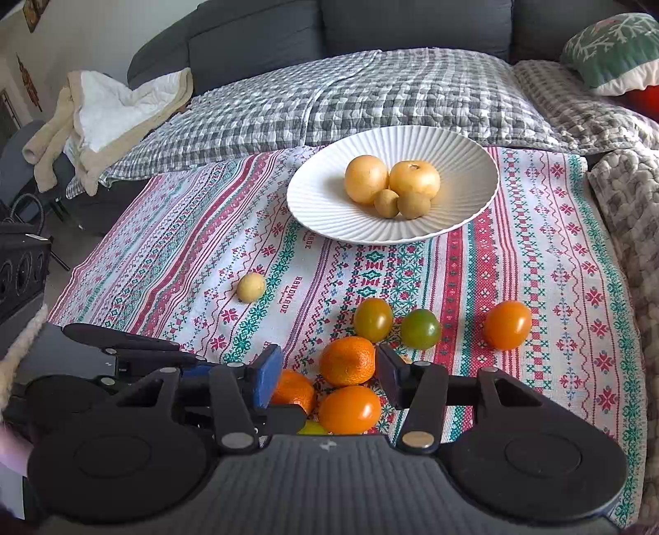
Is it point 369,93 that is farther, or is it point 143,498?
point 369,93

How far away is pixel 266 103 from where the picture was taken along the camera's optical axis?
1.561ft

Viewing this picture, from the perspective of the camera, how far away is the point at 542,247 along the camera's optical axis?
0.720ft

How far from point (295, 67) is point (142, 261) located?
716 mm

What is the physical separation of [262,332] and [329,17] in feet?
3.111

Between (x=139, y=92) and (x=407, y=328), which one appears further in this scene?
(x=139, y=92)

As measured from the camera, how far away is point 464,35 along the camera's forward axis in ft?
1.768

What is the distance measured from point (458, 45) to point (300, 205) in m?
0.705

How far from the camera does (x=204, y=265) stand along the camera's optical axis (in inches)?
12.67

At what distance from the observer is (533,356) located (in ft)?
0.553

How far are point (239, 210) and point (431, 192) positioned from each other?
0.781 feet

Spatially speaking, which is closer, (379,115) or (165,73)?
(379,115)

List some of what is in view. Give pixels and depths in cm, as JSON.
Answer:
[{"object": "checked quilt", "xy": [350, 95], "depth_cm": 42.1}, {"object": "white ribbed plate", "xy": [312, 202], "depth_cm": 30.0}, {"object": "cloth", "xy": [535, 255], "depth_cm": 20.9}, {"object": "small tan fruit", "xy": [251, 287], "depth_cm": 26.8}, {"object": "orange tomato", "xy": [506, 324], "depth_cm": 17.0}]

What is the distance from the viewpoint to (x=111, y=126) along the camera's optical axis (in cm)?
87.8

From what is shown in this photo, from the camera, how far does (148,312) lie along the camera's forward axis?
302 mm

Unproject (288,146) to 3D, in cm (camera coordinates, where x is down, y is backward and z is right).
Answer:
(-20.9, -44.8, -6.1)

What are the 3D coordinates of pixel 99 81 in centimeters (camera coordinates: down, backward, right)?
(-102.0, -98.7, -116.8)

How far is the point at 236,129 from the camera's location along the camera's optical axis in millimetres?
479
